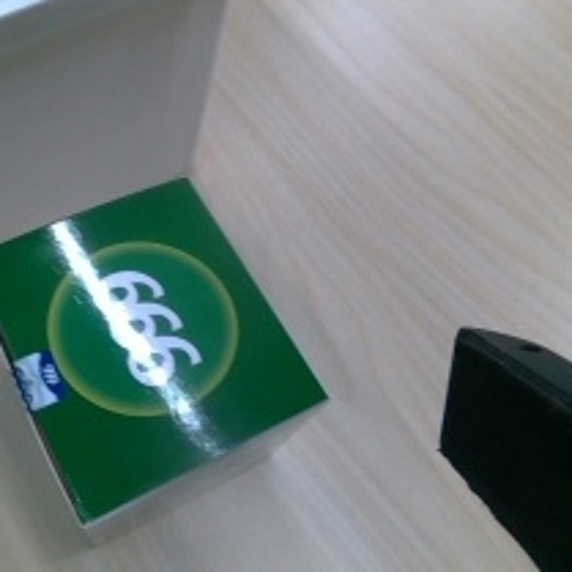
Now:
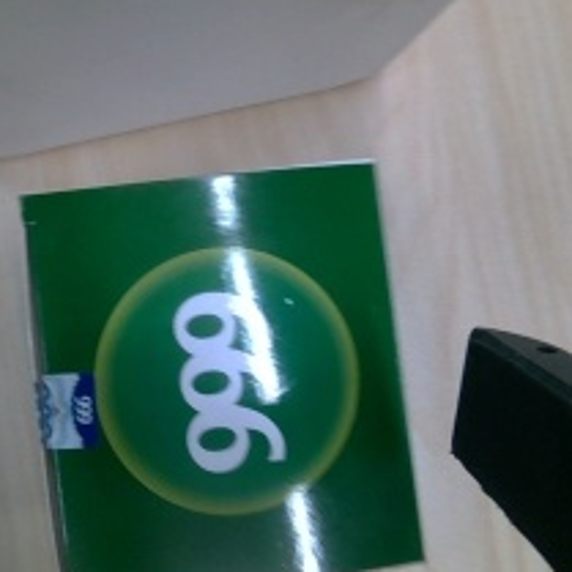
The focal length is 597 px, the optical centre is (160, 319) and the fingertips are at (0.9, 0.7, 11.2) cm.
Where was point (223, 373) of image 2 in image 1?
[139, 319]
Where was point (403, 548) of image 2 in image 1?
[308, 394]
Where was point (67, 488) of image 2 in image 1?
[53, 437]
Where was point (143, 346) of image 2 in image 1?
[79, 318]
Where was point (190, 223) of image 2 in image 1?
[85, 238]
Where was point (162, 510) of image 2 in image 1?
[129, 423]
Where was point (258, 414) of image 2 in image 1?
[173, 338]
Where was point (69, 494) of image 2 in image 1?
[56, 441]
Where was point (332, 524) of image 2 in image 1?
[249, 395]
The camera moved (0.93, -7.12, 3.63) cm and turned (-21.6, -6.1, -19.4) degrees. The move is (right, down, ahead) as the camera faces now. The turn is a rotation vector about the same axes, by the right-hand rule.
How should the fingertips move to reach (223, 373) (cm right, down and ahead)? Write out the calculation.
Same point in image 1: (139, 319)
Lens distortion: small
With the camera's turn undone = (139, 319) rotated by (21.6, 6.1, 19.4) degrees = (245, 90)
Parallax in y = 90 - 373 = -283 px
Pixels from centre = 90 - 319 = -229 px
Depth = (focal length * move down - pixels from centre * move ahead) / parallax = (597 * (-7.12) - (-229) * 3.63) / (-283) = (-4250.64 - (-831.27)) / (-283) = -3419.37 / (-283) = 12.1 cm
Right of the camera = (x - centre x) * depth / focal length = (223 - 160) * 12.1 / 597 = 1.3 cm
Down from the camera = (y - centre y) * depth / focal length = (373 - 319) * 12.1 / 597 = 1.1 cm
Offset = (right, down, depth) - fingertips = (1.3, 1.1, 12.1) - (0.9, 0.7, 11.2) = (0.4, 0.4, 0.9) cm
Is that point where the fingertips would close? maybe
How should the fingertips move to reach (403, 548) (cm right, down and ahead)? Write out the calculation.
Same point in image 1: (308, 394)
Lens distortion: small
With the camera's turn undone = (308, 394) rotated by (21.6, 6.1, 19.4) degrees = (382, 227)
Parallax in y = 227 - 548 = -321 px
Pixels from centre = 227 - 319 = -92 px
Depth = (focal length * move down - pixels from centre * move ahead) / parallax = (597 * (-7.12) - (-92) * 3.63) / (-321) = (-4250.64 - (-333.96)) / (-321) = -3916.68 / (-321) = 12.2 cm
Right of the camera = (x - centre x) * depth / focal length = (403 - 160) * 12.2 / 597 = 5.0 cm
Down from the camera = (y - centre y) * depth / focal length = (548 - 319) * 12.2 / 597 = 4.7 cm
Offset = (right, down, depth) - fingertips = (5.0, 4.7, 12.2) - (0.9, 0.7, 11.2) = (4.1, 4.0, 1.0) cm
Is that point where the fingertips would close? no
